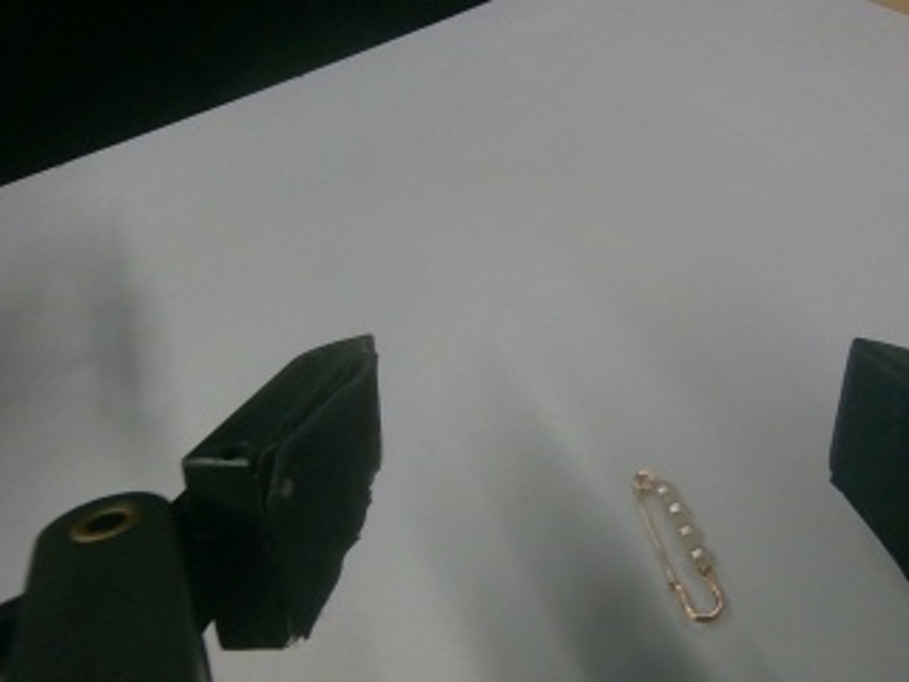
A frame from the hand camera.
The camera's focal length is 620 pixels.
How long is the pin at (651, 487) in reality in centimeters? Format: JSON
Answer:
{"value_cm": 3.8}
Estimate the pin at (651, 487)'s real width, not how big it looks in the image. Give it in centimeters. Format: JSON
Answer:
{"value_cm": 1.1}
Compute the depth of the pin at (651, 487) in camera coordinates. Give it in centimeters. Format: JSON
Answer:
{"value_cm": 15.9}
